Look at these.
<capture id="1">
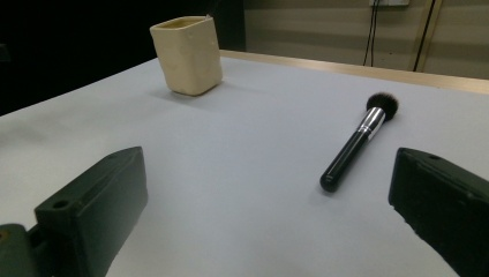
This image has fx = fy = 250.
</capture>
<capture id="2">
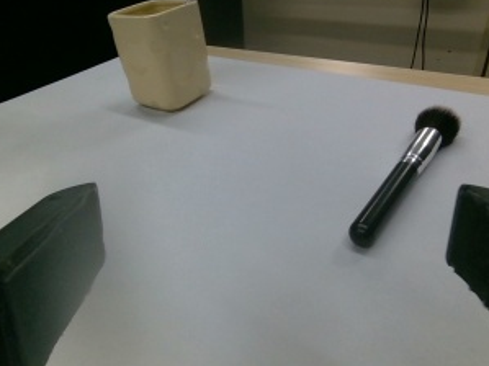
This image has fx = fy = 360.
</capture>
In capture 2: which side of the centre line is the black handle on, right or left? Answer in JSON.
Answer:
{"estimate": "right"}
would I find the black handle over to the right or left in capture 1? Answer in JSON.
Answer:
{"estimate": "right"}
